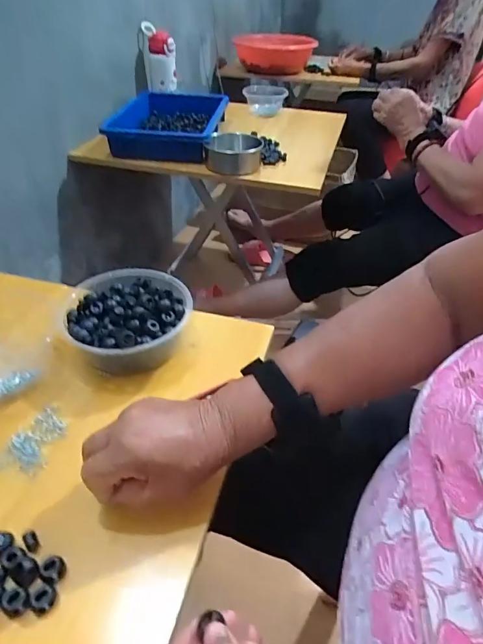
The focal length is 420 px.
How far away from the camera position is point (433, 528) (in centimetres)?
20.7

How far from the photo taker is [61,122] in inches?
48.53

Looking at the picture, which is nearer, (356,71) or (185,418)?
(185,418)

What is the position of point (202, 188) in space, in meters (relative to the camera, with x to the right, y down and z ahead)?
(-0.104, -0.353, 1.119)

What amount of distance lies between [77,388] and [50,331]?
0.265 feet

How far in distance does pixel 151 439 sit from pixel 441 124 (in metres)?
1.105

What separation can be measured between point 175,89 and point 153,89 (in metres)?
0.060

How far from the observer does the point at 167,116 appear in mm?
1107

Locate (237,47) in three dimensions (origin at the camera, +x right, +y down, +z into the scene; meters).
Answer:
(-0.013, -1.016, 1.566)

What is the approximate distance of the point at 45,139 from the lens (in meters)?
1.283

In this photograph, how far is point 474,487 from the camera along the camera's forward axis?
0.191 m

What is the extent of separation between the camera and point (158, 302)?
464 millimetres

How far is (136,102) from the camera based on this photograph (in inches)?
44.81

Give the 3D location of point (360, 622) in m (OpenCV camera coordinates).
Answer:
(0.075, 0.189, 0.266)

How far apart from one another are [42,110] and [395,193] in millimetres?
1035

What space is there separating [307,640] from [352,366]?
611mm

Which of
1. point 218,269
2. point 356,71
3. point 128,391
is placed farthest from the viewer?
point 356,71

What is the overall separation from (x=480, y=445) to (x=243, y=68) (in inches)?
68.43

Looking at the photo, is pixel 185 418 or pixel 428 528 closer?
pixel 428 528

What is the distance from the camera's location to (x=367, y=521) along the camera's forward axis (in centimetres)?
30.4

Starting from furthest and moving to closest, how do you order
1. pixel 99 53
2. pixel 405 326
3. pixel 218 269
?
pixel 218 269 → pixel 99 53 → pixel 405 326

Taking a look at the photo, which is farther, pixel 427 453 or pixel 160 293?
pixel 160 293

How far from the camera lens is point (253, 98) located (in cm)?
122.1
